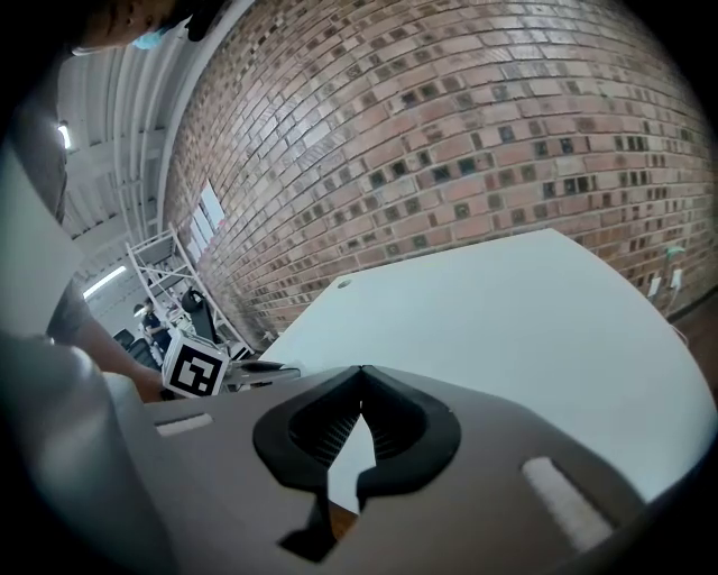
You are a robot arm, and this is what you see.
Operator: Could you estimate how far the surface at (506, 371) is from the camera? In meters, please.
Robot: 0.152
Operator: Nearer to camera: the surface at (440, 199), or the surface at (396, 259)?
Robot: surface at (440, 199)
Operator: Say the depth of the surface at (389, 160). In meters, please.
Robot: 0.443
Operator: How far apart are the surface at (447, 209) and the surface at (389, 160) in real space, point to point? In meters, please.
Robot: 0.229
